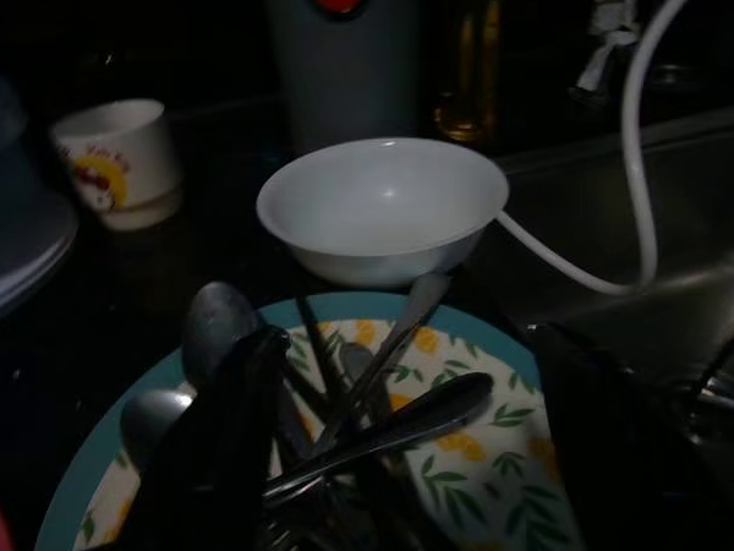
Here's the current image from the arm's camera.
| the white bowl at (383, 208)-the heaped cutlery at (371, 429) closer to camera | The heaped cutlery. |
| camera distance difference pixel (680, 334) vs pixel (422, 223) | 18.4 centimeters. |
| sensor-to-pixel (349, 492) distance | 19.3 centimeters. |
